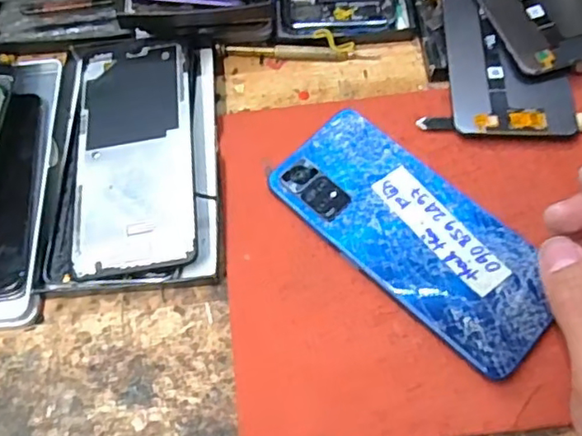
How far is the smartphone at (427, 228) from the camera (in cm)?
33.3
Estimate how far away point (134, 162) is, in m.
0.36
